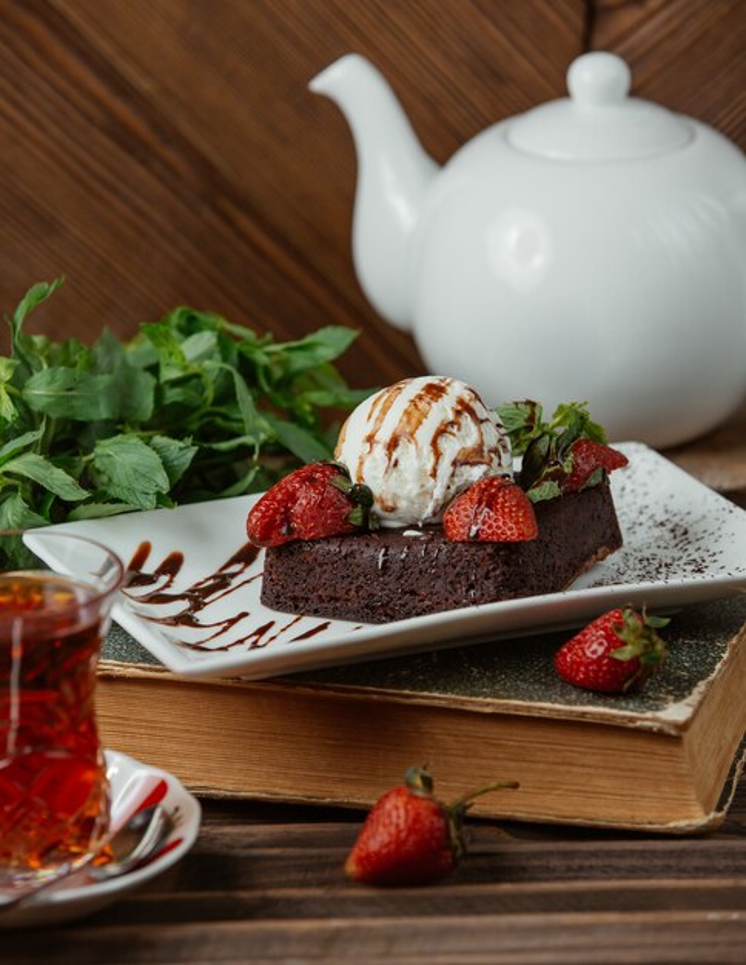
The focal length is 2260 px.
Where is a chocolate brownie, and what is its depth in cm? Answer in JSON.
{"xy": [438, 564], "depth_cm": 66.1}
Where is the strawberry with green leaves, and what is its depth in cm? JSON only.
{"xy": [412, 834], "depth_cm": 57.0}
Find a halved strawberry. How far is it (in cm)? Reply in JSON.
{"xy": [310, 506], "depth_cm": 66.5}
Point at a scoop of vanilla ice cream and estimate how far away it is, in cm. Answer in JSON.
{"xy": [421, 447], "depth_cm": 67.2}
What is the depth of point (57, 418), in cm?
76.0
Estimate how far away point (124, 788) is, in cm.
59.8
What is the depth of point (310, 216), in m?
1.018
